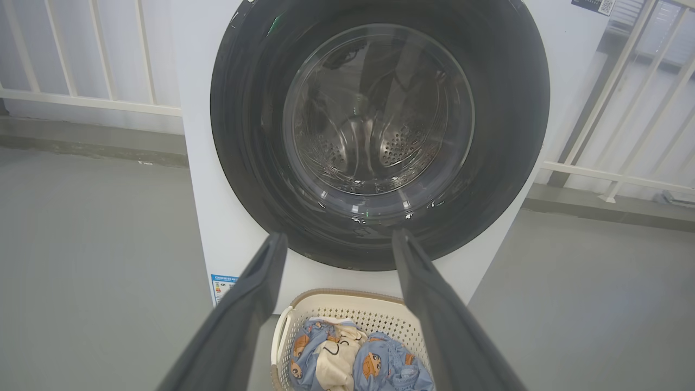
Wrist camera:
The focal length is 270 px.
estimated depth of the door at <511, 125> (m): 0.380
